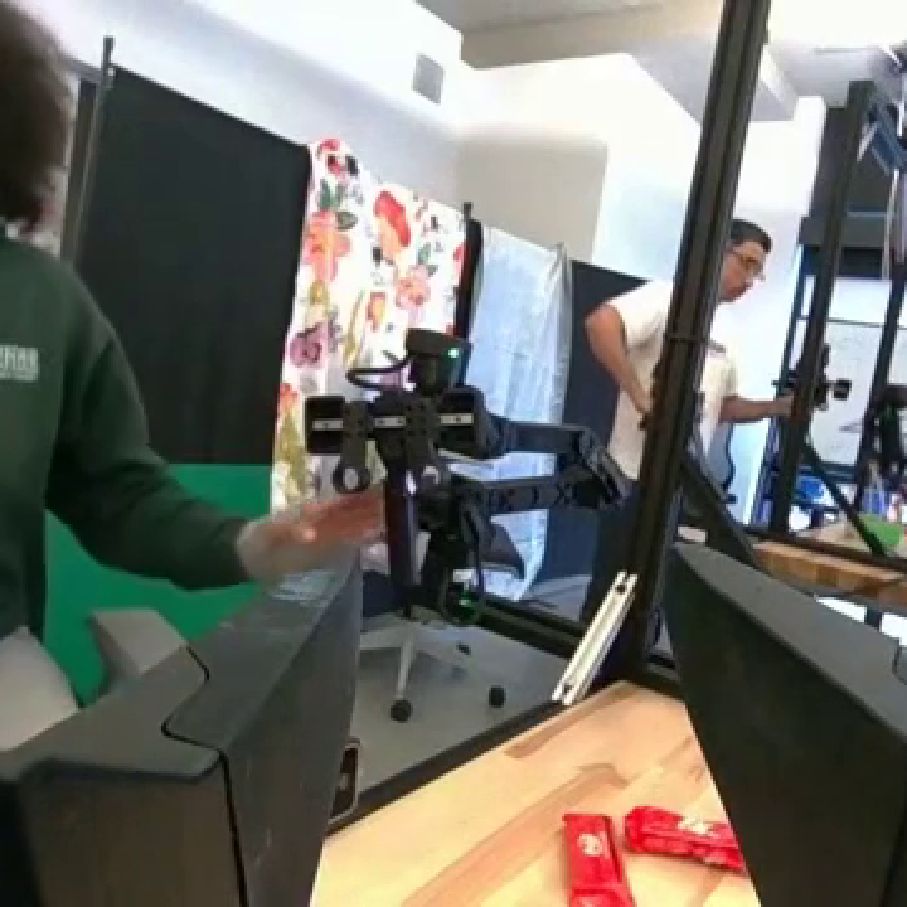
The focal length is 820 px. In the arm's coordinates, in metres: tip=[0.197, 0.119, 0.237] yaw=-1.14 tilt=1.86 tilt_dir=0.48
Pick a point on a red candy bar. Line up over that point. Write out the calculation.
Red candy bar: pixel (588, 870)
Going straight down, the gripper lands: below the picture
Offset right in the picture ≈ 0.103 m
Offset up in the picture ≈ 0.349 m
Picture right, in the arm's axes = (cos(yaw), sin(yaw)) = (cos(-1.14), sin(-1.14)) = (0.418, -0.909)
Picture up, in the arm's axes = (-sin(yaw), cos(yaw)) = (0.909, 0.418)
Move = offset right * picture right + offset up * picture up = 0.103 * (0.418, -0.909) + 0.349 * (0.909, 0.418) = (0.360, 0.052) m
Target = tip + move = (0.197, 0.119) + (0.360, 0.052) = (0.557, 0.171) m
Distance to move = sqrt(0.360^2 + 0.052^2) = 0.364 m
Already lined up (within 0.02 m)? 0.364 >= 0.02, so no
